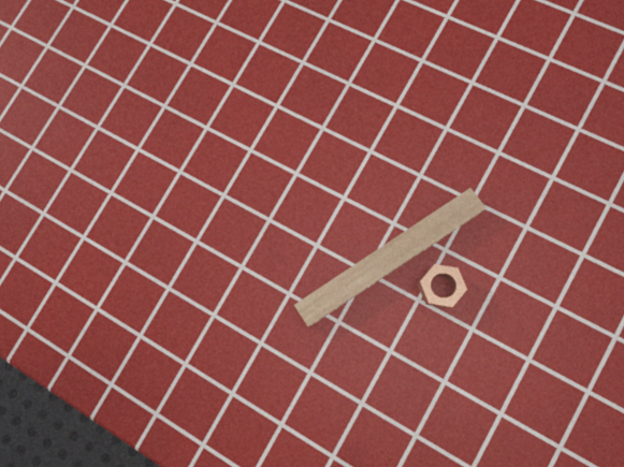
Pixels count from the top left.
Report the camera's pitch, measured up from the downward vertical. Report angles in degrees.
14
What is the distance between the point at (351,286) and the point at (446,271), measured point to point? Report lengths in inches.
1.8
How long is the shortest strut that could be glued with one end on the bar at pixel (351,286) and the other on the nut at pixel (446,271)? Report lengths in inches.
0.4
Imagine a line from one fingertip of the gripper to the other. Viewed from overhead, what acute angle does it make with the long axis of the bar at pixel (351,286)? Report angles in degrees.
33
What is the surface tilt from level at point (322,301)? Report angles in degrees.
0
